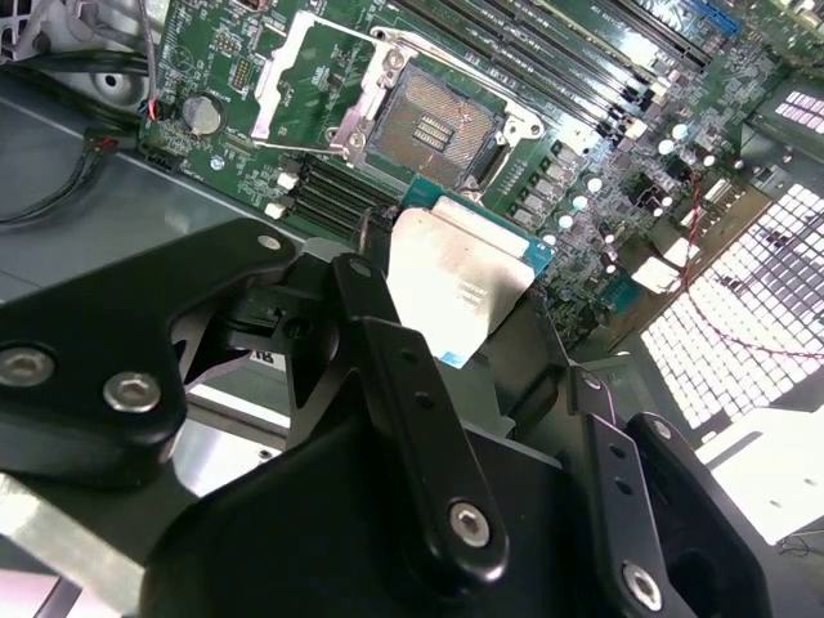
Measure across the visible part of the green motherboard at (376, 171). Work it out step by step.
Real span ≈ 31.6 cm
Edges: (179, 171), (738, 171)
Span in pixels = 738 - 179 = 559 px
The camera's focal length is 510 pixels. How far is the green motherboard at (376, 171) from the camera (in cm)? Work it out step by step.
Depth = focal length · real span / span in pixels = 510 · 31.6 / 559 = 28.8 cm
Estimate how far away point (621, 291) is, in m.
0.327
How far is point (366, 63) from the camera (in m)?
0.258
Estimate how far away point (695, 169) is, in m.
0.279
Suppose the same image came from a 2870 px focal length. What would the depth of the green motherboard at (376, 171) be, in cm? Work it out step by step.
Depth = focal length · real span / span in pixels = 2870 · 31.6 / 559 = 162.2 cm
